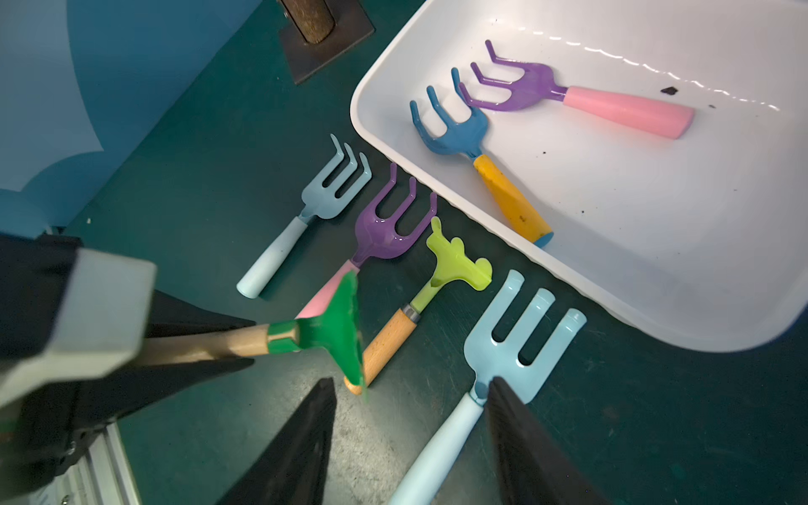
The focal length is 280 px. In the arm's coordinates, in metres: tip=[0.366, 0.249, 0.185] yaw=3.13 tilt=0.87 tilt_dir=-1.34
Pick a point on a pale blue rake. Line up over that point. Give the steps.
Pale blue rake: pixel (519, 336)
Spot straight below the gripper: (458, 379)
Error right in the picture ≈ 0.056 m
Error up in the picture ≈ 0.033 m
Picture right, in the arm's axes = (cos(yaw), sin(yaw)) = (cos(3.13), sin(3.13)) = (-1.000, 0.012)
Picture up, in the arm's axes = (-sin(yaw), cos(yaw)) = (-0.012, -1.000)
Move = error right × picture right + error up × picture up = 0.056 × (-1.000, 0.012) + 0.033 × (-0.012, -1.000) = (-0.056, -0.032) m
Target = tip + move = (0.366, 0.249) + (-0.056, -0.032) = (0.310, 0.217) m
Length of the move = √((-0.056)² + (-0.032)²) = 0.064 m
Already lined up (within 0.02 m)? 0.064 ≥ 0.02, so no
